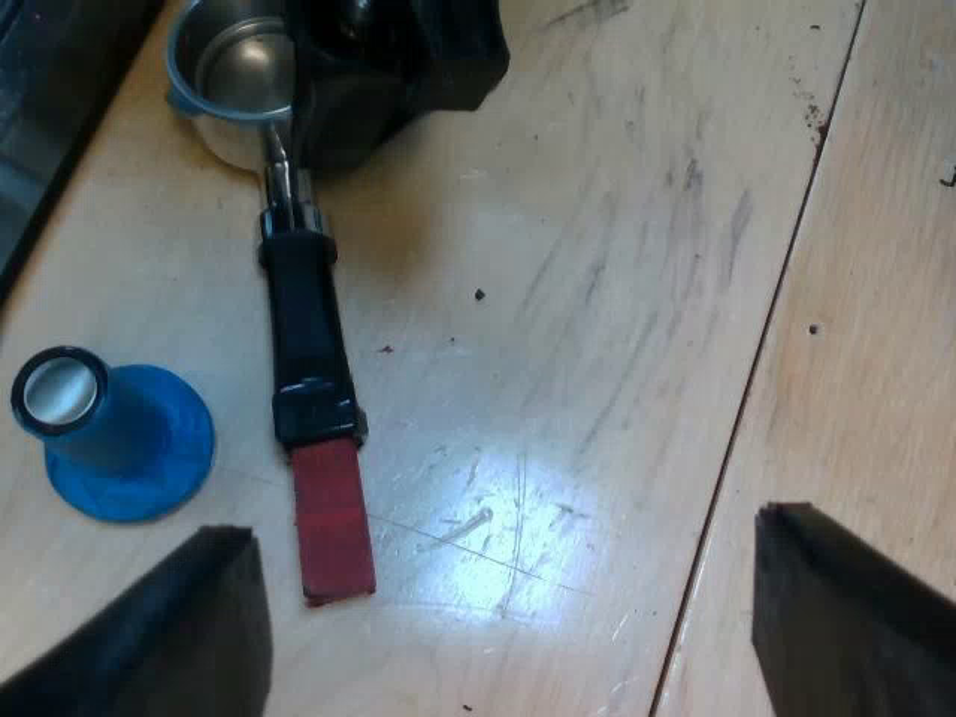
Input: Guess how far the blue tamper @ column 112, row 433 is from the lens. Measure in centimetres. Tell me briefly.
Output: About 24.5 cm.
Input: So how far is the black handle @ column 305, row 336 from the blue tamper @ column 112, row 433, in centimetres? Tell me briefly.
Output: Best guess: 6.6 cm.
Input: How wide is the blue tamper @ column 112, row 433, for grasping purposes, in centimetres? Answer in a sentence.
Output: I'd say 4.9 cm.
